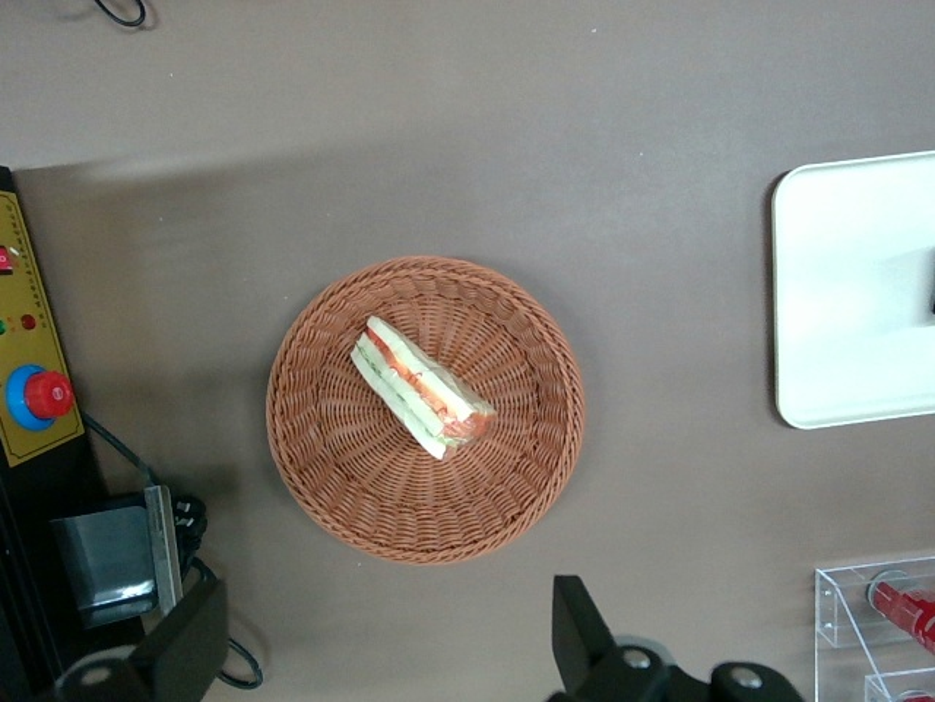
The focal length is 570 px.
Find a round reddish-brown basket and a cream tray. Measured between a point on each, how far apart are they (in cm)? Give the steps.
Round reddish-brown basket: pixel (439, 505), depth ≈ 57.8 cm
Cream tray: pixel (849, 293), depth ≈ 56.9 cm
Gap in the image plane ≈ 46.8 cm
Depth gap = 57.8 - 56.9 = 0.9 cm
Total distance = √(gap in the image plane² + depth gap²) = √(46.8² + 0.9²) = 46.8 cm
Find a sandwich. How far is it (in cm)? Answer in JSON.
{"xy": [421, 386], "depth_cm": 46.9}
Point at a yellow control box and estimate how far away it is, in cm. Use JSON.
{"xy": [35, 395], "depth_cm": 48.3}
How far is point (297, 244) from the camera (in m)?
0.544
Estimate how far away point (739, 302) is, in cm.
56.9
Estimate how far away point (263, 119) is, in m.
0.524
